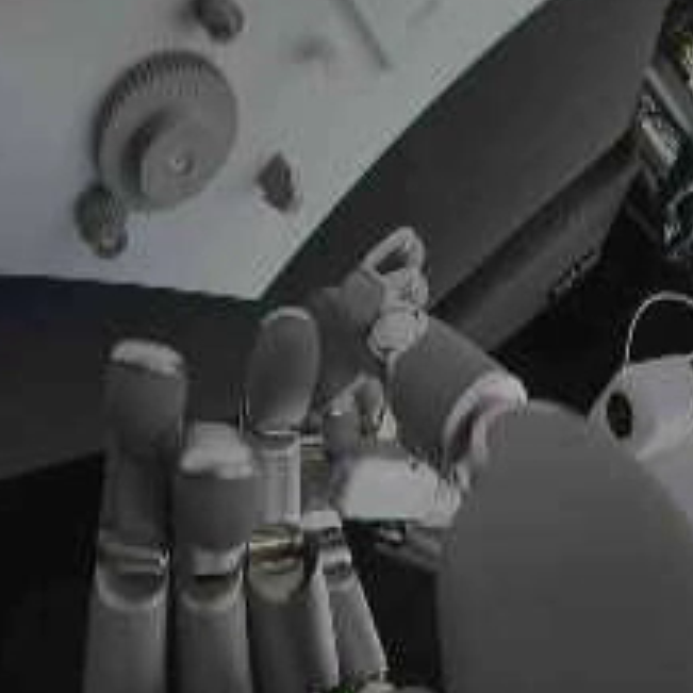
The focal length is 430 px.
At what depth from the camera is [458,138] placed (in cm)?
34.0

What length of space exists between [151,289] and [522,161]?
15.82 inches

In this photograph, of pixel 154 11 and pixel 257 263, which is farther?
pixel 257 263

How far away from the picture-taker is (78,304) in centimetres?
21.7

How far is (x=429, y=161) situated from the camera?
347 mm

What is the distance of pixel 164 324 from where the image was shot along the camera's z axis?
0.292 m

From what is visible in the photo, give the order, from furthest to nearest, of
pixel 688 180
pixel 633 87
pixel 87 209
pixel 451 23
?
1. pixel 688 180
2. pixel 633 87
3. pixel 451 23
4. pixel 87 209

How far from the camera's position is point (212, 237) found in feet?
0.828

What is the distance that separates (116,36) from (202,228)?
0.116 m

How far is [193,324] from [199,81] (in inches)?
7.40

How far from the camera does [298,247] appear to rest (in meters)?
0.331

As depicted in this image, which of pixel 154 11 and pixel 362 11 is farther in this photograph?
pixel 362 11

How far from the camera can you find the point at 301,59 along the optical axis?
19.0cm

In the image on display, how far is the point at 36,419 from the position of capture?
0.259 m

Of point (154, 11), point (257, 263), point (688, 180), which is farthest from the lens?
point (688, 180)

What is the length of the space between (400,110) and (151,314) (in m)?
0.191

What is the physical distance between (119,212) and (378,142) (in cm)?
17.1

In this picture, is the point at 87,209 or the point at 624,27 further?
the point at 624,27

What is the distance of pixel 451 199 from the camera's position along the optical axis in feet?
1.431

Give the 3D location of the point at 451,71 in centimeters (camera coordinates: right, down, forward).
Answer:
(6.4, -14.5, 25.9)

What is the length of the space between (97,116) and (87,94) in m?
0.010

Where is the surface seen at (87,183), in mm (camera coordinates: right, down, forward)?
(-109, -58, 164)

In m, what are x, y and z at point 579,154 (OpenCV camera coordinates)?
(0.327, -0.235, 0.555)
